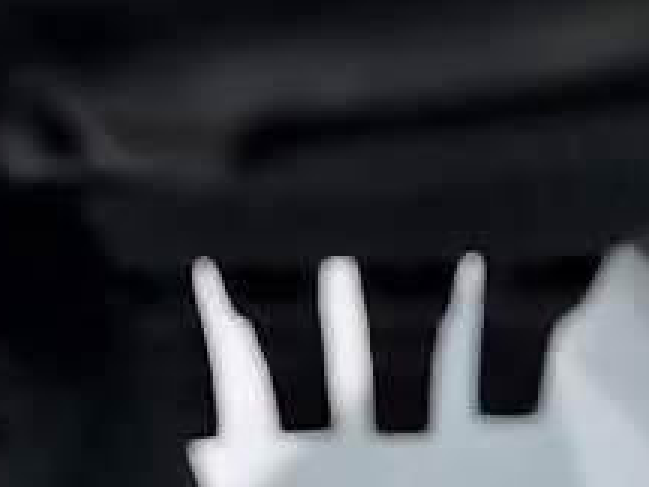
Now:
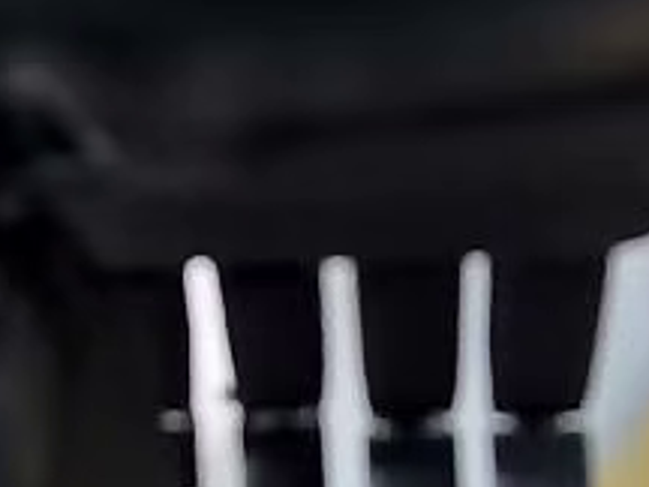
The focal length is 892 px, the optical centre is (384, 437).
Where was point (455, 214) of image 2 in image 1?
on the gripper
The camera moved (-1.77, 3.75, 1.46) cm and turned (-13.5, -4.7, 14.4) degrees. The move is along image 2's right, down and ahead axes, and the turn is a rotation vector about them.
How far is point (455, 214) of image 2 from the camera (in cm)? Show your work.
In image 1: it moves with the camera, so can't triangulate
Depth: about 6.7 cm
